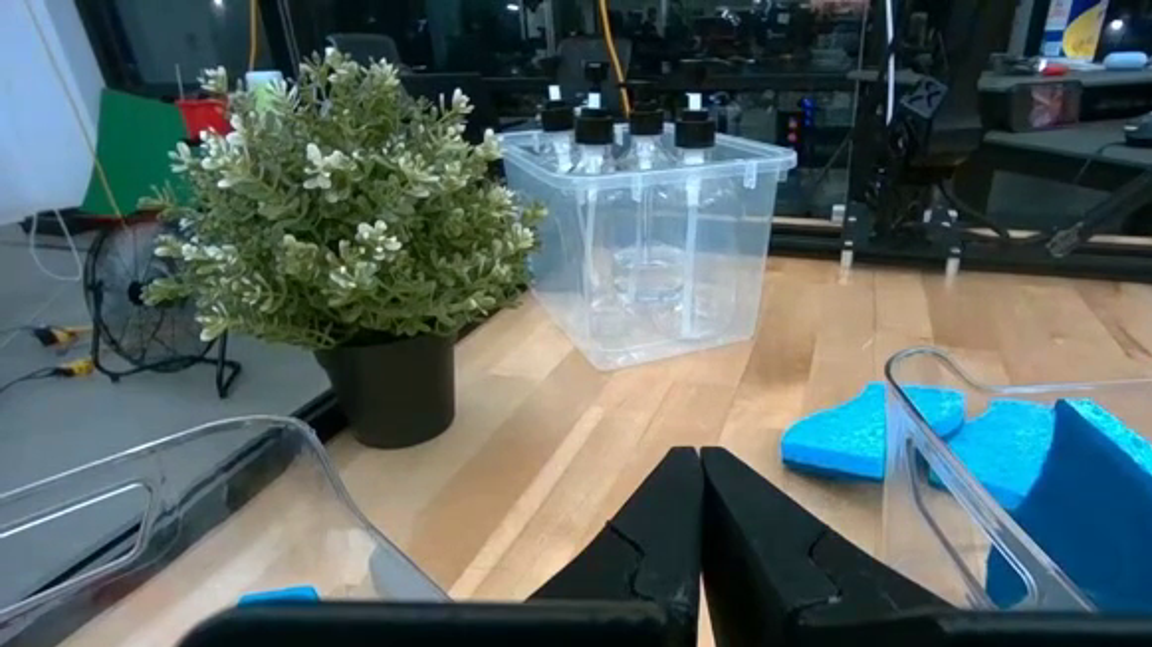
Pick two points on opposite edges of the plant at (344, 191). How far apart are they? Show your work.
True size ≈ 14.8 cm
Opposite edges: (333, 345), (355, 64)
Size in the image = √((355 - 333)² + (345 - 64)²) = 282 px
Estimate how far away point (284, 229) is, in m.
0.300
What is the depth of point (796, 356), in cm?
51.4
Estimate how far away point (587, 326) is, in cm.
47.8
